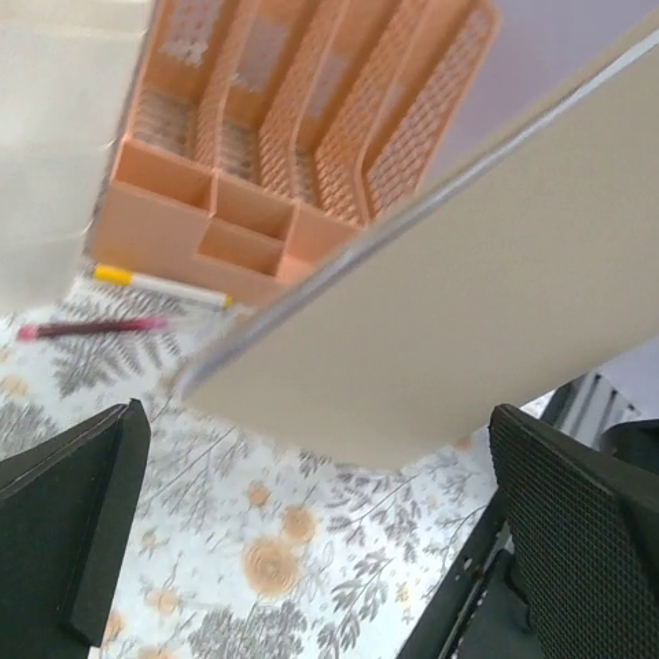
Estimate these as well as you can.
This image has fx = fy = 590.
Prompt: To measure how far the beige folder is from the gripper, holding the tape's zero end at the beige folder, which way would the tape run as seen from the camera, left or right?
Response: left

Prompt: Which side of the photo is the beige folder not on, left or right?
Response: left

